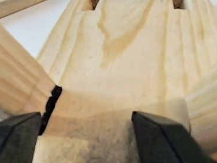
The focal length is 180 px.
For this image, determine the depth of the seat board at 137,31. I need it in cm. Just the number.
15.6

Distance between the spot at pixel 53,120 and the seat board at 137,31 please
I need it in cm. Just the number.
9.8

What's the distance from my viewpoint to the spot at pixel 53,120? I need it in cm. Just the number.
10.1

What's the camera depth reading for the spot at pixel 184,98? I need it in cm. Just the number.
11.4

Which of the spot at pixel 60,56 and the spot at pixel 72,30 is the camera farther from?
spot at pixel 72,30

the spot at pixel 121,123 further from lens than the spot at pixel 84,1
Nope.

Compute the depth of the spot at pixel 188,53 in camera coordinates. I need it in cm. Just the number.
13.7

